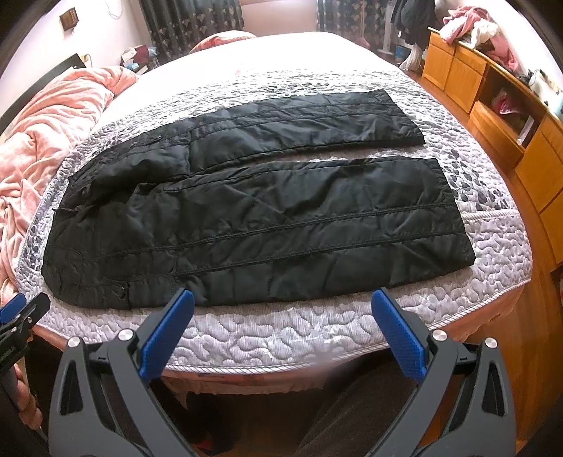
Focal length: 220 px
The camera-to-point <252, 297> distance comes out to 25.0 cm.
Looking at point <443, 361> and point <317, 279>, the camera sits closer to point <443, 361>.
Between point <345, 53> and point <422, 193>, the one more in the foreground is point <422, 193>.
